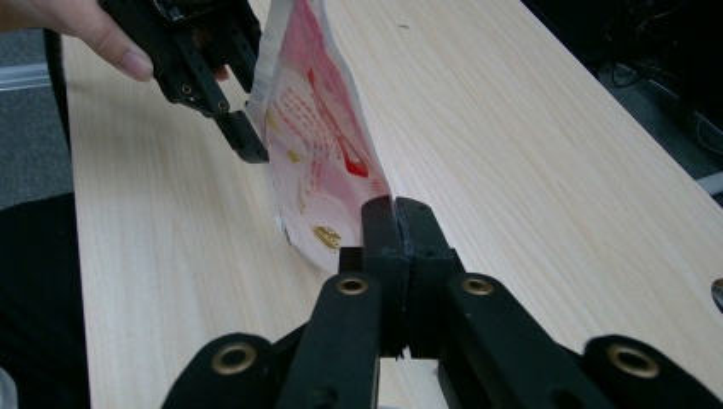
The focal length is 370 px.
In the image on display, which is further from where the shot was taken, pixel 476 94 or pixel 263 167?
pixel 476 94

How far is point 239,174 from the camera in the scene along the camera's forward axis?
329 millimetres

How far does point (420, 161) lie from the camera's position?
36.9 cm

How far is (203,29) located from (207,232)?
0.150 m

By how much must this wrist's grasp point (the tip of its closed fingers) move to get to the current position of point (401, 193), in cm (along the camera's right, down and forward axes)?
(2.9, -1.6, 23.4)

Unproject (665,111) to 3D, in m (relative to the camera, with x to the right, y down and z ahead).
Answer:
(1.227, -0.372, 1.480)

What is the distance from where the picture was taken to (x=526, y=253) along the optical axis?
333 millimetres

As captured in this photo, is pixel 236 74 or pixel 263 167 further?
pixel 263 167

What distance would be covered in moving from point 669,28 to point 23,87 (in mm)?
2310

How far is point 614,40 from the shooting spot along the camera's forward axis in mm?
1453

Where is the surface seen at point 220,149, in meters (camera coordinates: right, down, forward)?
(-0.129, -0.050, 0.340)

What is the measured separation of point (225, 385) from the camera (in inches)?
2.03

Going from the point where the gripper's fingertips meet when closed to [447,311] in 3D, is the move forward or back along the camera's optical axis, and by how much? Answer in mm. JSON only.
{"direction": "back", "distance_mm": 38}

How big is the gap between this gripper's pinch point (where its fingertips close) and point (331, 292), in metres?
0.045

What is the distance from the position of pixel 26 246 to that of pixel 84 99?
14.4 cm

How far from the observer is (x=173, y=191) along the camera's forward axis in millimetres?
311

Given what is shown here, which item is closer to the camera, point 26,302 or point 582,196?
point 26,302

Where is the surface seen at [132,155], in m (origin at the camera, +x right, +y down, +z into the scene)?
(-0.200, -0.042, 0.322)

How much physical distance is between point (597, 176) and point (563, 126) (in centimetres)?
7.0

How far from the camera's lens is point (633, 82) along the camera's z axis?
154.6 cm

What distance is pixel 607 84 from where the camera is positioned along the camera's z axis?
1.516 metres

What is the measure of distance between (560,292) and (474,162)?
0.472 ft

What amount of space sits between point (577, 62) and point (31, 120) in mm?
1291

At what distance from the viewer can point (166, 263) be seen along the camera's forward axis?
280 mm

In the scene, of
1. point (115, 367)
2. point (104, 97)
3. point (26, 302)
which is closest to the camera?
point (115, 367)

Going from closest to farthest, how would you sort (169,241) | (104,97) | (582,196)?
1. (169,241)
2. (104,97)
3. (582,196)

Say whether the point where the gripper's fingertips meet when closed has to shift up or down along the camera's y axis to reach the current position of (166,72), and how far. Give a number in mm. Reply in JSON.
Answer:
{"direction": "up", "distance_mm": 81}
